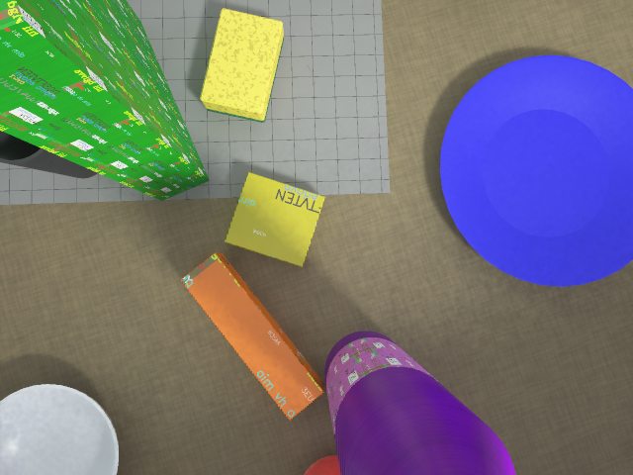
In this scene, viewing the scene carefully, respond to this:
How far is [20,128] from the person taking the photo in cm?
21.5

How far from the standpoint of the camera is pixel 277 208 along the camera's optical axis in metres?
0.423

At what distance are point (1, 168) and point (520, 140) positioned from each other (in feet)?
1.849

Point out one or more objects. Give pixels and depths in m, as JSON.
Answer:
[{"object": "box", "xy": [254, 334], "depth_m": 0.404}, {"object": "plate", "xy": [544, 170], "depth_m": 0.457}, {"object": "sponge", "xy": [242, 65], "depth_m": 0.427}]

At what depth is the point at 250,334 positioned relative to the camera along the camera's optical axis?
1.326ft

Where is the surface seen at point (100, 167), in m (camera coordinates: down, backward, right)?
(-0.051, -0.302, -0.157)

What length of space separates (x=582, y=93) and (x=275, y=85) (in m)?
0.336

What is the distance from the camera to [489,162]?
1.494ft

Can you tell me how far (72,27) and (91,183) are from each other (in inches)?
10.68

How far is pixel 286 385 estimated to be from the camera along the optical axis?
0.402m

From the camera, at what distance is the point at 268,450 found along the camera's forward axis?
0.434 meters

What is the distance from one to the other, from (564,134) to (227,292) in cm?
40.2

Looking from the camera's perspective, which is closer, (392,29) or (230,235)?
(230,235)

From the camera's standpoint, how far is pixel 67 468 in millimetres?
424

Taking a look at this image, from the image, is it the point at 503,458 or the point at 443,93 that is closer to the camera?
the point at 503,458

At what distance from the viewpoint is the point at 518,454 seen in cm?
44.0

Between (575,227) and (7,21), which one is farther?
(575,227)

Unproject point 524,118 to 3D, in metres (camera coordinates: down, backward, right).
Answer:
(-0.132, -0.460, 0.230)
